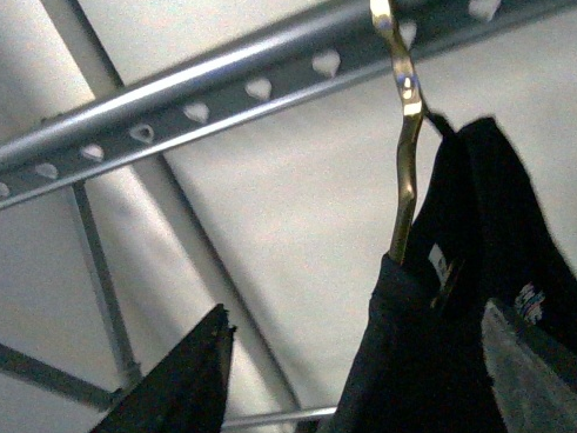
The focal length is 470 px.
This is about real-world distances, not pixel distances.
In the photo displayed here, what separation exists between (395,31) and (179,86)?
146mm

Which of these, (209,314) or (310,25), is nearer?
(209,314)

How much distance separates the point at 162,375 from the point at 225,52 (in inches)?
10.37

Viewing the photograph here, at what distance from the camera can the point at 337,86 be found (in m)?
0.308

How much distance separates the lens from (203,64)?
0.308 m

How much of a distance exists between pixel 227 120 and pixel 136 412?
0.924ft

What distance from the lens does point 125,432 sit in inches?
2.64

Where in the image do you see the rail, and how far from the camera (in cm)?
(226, 86), 31.3 cm

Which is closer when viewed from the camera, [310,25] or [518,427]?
[518,427]

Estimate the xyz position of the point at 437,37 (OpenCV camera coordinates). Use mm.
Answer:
(91, -109, 277)

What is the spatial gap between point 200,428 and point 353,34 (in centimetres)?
25.3

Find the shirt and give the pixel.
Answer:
[450, 367]

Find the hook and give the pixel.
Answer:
(407, 155)

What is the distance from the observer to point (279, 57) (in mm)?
293

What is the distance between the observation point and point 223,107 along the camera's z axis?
0.327m

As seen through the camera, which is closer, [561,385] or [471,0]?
[561,385]

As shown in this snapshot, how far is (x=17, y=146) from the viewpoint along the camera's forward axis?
0.376 meters

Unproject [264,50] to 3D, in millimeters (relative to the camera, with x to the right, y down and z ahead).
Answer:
(-15, -105, 293)

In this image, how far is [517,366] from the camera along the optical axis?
0.273ft

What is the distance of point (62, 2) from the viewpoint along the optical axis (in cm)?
87.4
